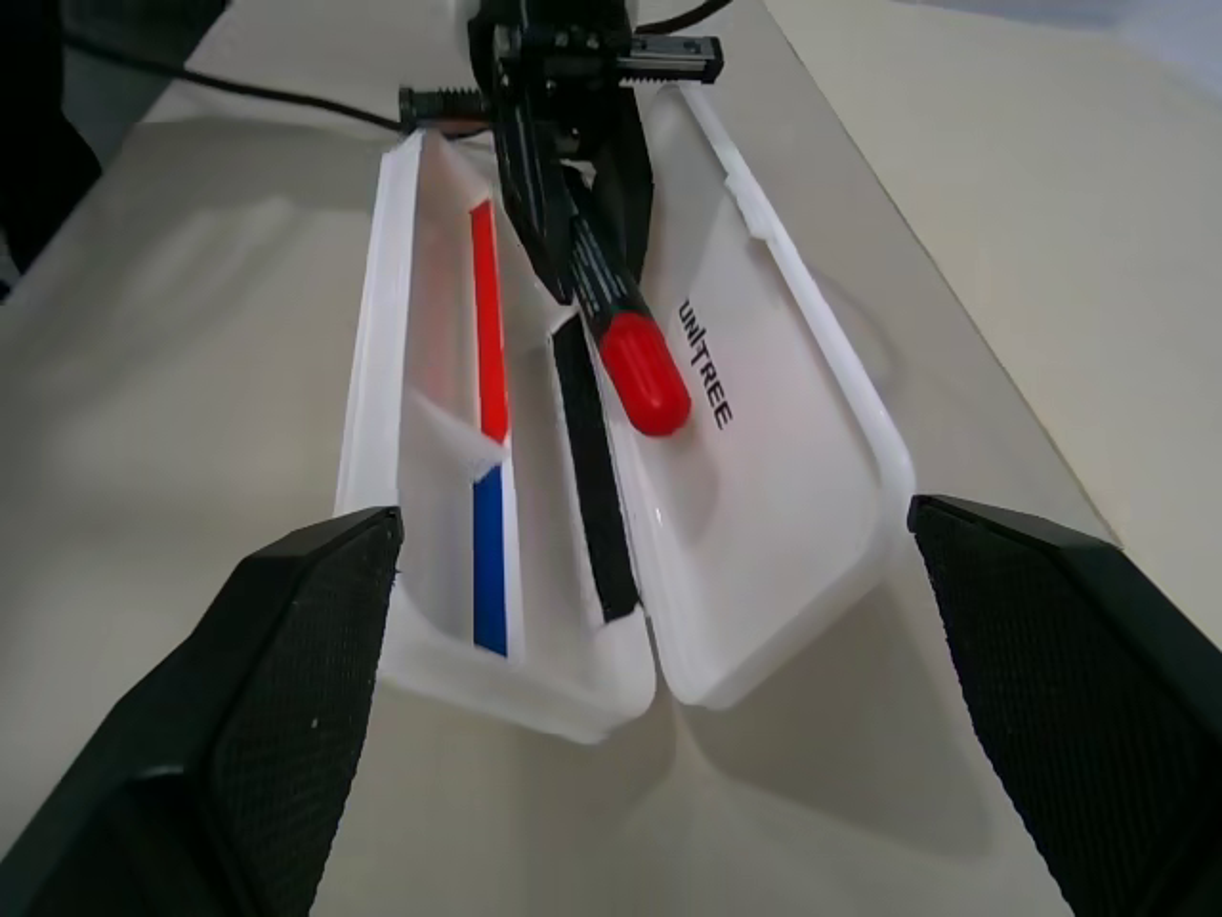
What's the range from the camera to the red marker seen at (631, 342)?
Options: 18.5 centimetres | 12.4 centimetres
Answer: 18.5 centimetres
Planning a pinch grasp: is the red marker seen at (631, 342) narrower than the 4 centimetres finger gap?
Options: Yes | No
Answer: Yes
